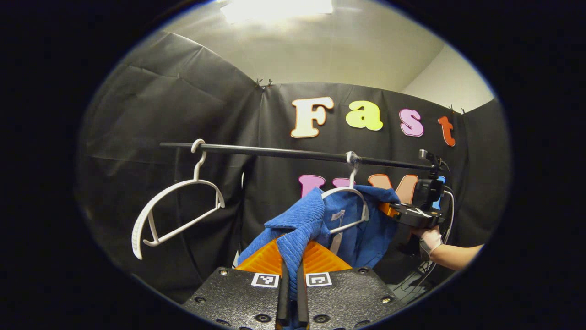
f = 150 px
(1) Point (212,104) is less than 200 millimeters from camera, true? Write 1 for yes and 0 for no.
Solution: 0
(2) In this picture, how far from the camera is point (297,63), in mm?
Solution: 1101
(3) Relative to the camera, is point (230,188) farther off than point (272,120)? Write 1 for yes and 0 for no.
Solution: 0
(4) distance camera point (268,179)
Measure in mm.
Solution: 881
